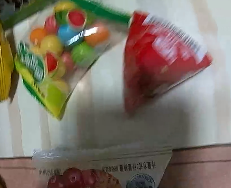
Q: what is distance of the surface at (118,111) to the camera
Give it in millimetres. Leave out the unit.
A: 113
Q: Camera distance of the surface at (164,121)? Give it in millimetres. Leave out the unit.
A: 105
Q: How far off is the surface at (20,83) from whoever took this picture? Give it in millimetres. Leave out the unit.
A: 142
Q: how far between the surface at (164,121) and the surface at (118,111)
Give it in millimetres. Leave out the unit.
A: 30
